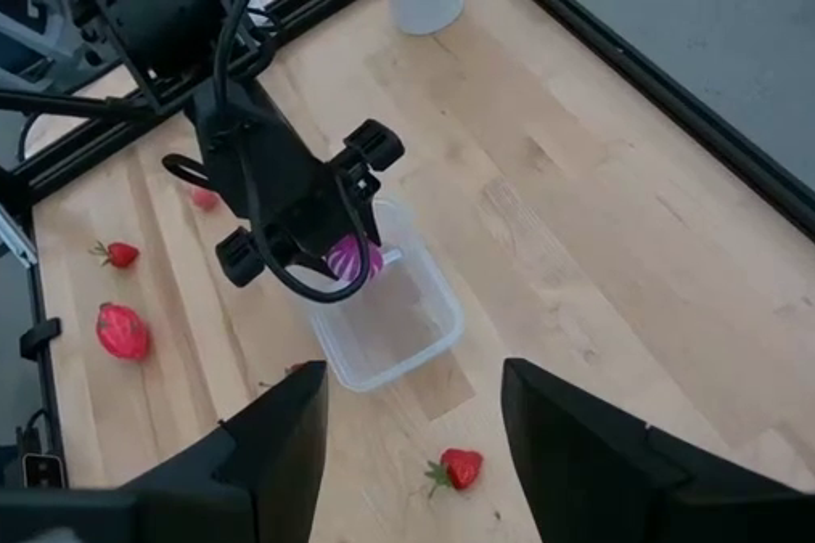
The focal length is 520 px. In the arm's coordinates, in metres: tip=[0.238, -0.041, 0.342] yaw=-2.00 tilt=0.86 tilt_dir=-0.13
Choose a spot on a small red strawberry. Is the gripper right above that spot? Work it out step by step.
Small red strawberry: pixel (455, 473)
Spot straight below the gripper: (520, 501)
Offset right in the picture ≈ -0.047 m
Offset up in the picture ≈ 0.020 m
Picture right, in the arm's axes = (cos(yaw), sin(yaw)) = (cos(-2.00), sin(-2.00)) = (-0.416, -0.909)
Picture up, in the arm's axes = (-sin(yaw), cos(yaw)) = (0.909, -0.416)
Move = offset right × picture right + offset up × picture up = -0.047 × (-0.416, -0.909) + 0.020 × (0.909, -0.416) = (0.038, 0.034) m
New position = tip + move = (0.238, -0.041) + (0.038, 0.034) = (0.276, -0.007) m
Length of the move = √(0.038² + 0.034²) = 0.051 m
Lined up (within 0.02 m)? 0.051 ≥ 0.02, so no
